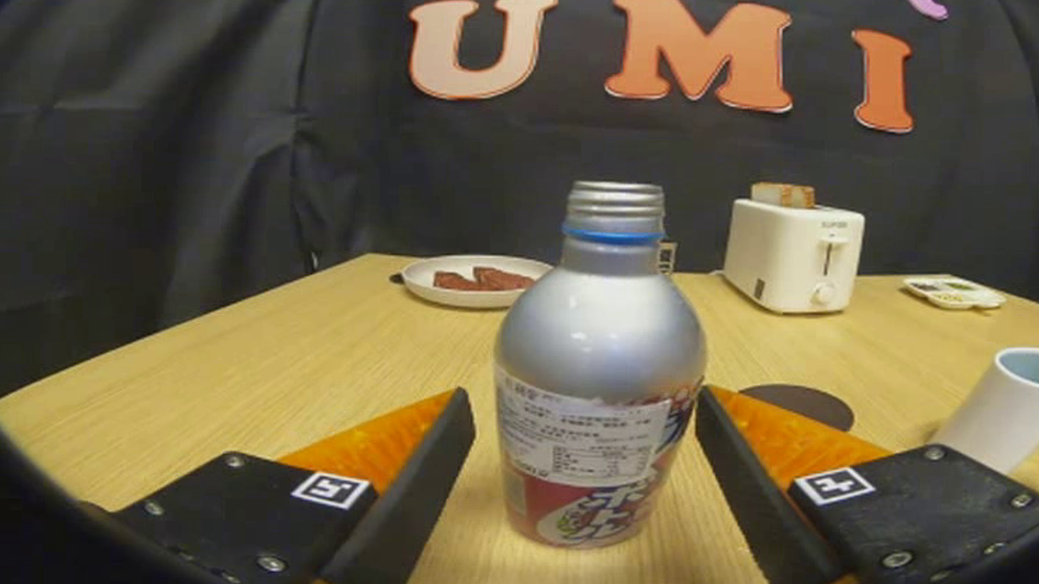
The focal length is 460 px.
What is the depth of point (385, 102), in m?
0.914
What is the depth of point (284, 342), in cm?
38.6
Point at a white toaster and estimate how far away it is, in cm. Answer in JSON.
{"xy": [791, 255], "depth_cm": 51.3}
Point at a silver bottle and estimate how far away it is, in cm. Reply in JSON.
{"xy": [598, 373], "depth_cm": 11.7}
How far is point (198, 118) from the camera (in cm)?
64.1
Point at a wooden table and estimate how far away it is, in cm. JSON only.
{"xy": [251, 373], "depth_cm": 30.7}
